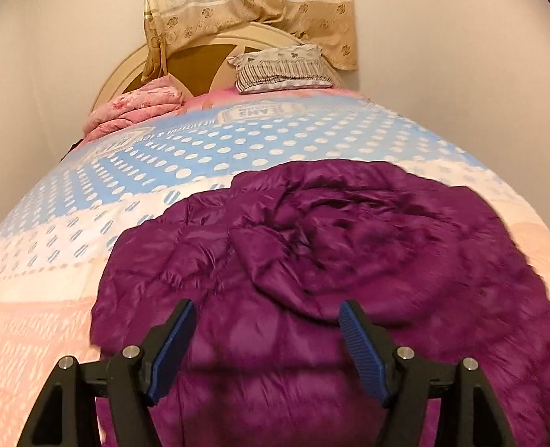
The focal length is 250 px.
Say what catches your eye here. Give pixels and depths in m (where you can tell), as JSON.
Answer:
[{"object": "purple padded jacket", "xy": [327, 265], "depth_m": 0.170}, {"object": "bedspread", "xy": [26, 341]}]

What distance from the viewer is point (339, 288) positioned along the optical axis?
0.517 ft

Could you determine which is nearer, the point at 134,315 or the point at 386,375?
the point at 386,375

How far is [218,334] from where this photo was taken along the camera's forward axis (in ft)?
0.487

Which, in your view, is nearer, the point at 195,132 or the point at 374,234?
the point at 374,234

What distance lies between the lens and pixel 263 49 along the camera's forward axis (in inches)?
51.27

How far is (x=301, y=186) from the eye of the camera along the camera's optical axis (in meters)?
0.256

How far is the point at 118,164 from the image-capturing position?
22.26 inches

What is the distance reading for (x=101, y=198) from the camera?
0.413 m

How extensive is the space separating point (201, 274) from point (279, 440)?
144 millimetres

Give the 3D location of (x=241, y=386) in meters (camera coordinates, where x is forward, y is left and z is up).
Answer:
(0.133, 0.021, -0.106)

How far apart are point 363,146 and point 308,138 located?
130mm

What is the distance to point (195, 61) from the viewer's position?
4.186 feet

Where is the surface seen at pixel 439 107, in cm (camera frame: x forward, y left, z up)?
(134.6, -121.0, 86.7)

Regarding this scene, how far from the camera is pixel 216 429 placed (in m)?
0.109

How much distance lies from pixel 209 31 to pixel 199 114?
817mm

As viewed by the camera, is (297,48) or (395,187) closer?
(395,187)

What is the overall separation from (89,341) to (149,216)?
208 mm
